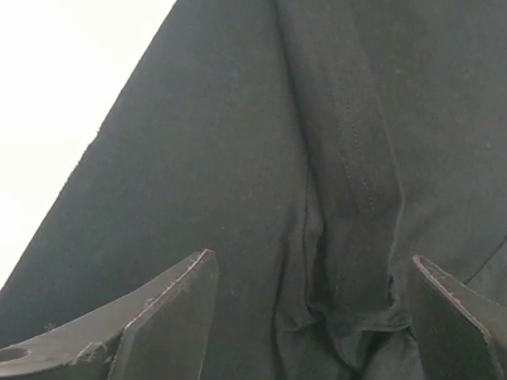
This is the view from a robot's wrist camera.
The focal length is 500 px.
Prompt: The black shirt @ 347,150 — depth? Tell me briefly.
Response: Maybe 20.0 centimetres.

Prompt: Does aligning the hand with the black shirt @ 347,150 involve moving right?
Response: Yep

